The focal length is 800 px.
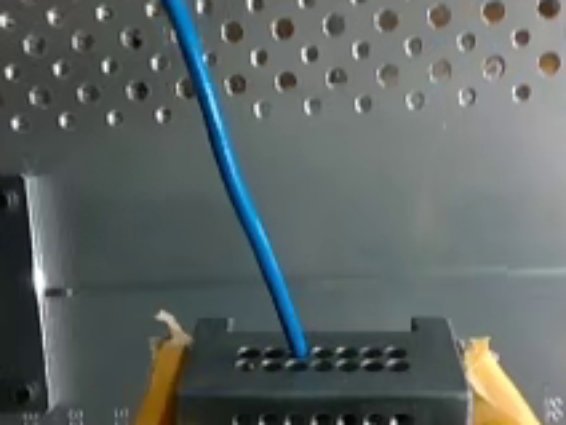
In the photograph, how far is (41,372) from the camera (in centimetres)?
34.0

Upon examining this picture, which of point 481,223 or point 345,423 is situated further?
point 481,223

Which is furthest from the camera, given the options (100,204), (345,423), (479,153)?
(100,204)

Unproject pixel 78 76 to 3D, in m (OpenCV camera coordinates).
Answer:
(-0.082, -0.054, 0.329)

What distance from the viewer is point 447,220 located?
0.317 metres

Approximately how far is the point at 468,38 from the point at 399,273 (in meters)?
0.095

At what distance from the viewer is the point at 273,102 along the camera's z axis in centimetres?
32.0

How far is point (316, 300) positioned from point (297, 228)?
31 mm

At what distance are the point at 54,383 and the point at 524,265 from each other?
0.663ft

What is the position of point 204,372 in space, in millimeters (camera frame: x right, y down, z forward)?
(-12, 25, 123)

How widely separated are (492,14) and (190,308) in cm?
16.7

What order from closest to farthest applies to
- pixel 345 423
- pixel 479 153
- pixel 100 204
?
pixel 345 423 < pixel 479 153 < pixel 100 204

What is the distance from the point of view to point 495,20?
0.310 metres

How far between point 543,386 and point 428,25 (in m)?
0.150

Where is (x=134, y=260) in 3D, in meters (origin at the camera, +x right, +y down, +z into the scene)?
(-0.061, 0.020, 0.334)

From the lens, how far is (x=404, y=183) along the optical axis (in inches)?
12.50

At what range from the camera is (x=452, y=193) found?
1.035 feet

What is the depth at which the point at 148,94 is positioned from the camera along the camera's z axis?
1.070ft

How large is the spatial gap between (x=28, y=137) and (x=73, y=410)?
4.58 inches

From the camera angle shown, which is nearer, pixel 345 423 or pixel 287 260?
pixel 345 423

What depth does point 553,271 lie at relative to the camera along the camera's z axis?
1.028 ft

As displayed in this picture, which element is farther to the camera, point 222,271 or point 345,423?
point 222,271

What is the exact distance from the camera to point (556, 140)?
30.9 cm
